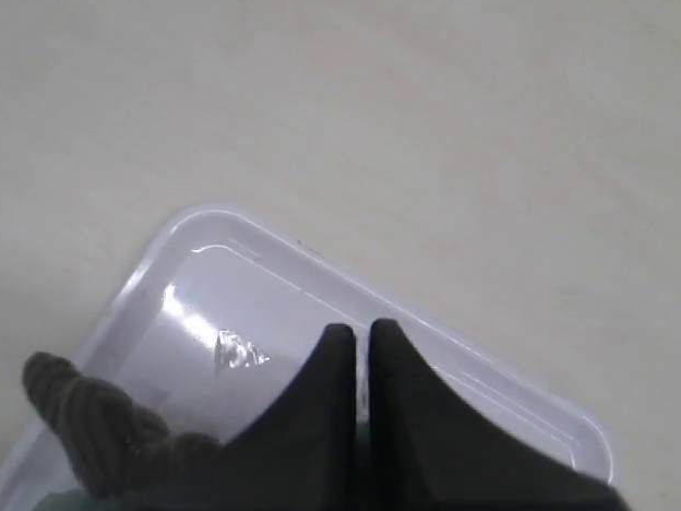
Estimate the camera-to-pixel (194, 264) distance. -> 26.6 centimeters.
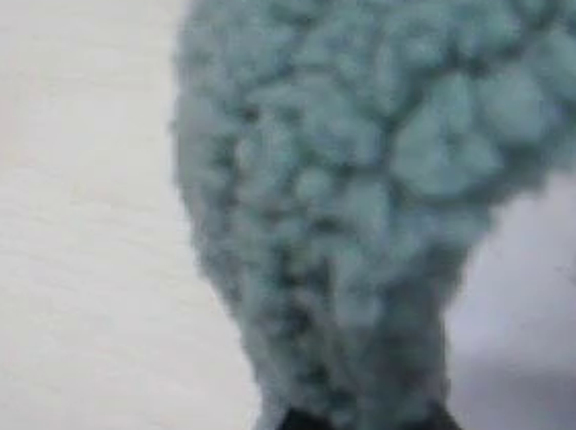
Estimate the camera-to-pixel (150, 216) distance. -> 20.2 centimeters.
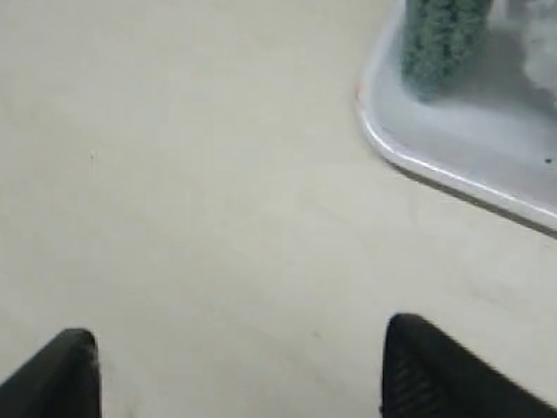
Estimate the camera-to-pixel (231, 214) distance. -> 29.5 centimeters.
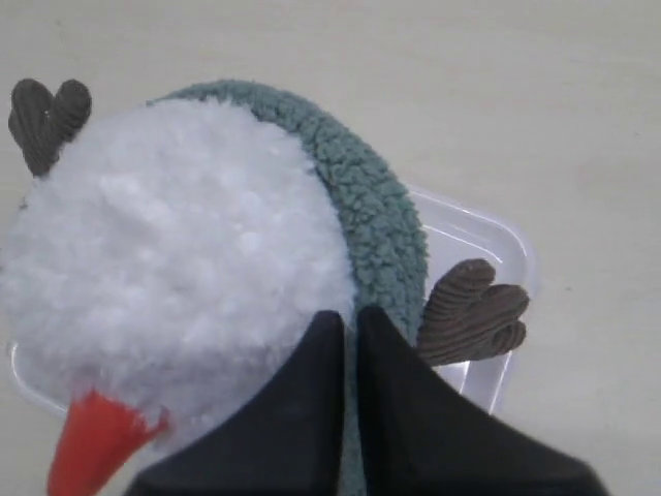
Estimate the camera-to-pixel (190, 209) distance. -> 12.7 centimeters.
